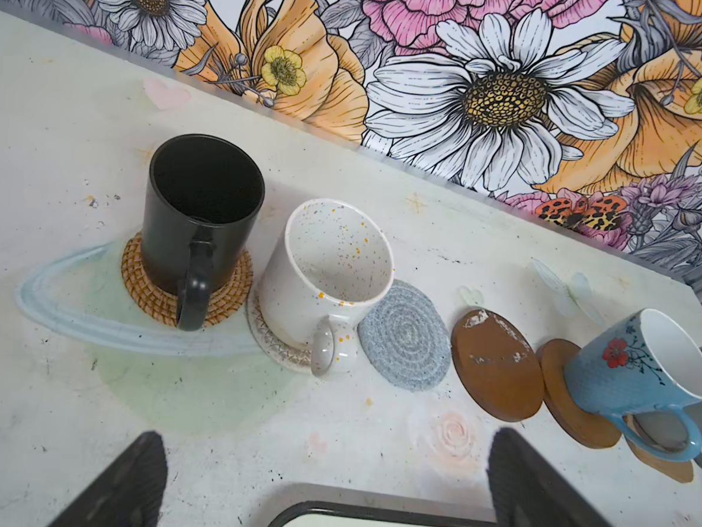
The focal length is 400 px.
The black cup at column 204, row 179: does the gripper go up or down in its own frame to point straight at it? In the tool frame, the vertical direction toward the black cup at column 204, row 179 is down.
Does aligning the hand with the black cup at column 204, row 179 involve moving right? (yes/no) No.
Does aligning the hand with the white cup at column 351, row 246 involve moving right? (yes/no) Yes.
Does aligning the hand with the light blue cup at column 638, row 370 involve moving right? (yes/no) Yes.
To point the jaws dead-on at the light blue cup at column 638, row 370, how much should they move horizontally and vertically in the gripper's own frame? Move the gripper 11.2 in right and 7.2 in down.
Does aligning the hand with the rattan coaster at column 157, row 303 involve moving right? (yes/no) No.
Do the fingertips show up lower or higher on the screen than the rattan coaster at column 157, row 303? The fingertips are lower in the photo.
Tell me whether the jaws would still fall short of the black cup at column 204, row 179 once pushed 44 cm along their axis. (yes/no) No.
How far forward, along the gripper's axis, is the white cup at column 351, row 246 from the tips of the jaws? About 9.6 in, forward only.
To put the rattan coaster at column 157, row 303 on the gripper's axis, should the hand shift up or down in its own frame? In gripper coordinates, the vertical direction toward the rattan coaster at column 157, row 303 is down.
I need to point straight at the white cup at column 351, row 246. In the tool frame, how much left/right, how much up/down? In the gripper's own frame, pointing the fingers straight at the white cup at column 351, row 246 calls for a shift of 0.8 in right and 3.2 in down.
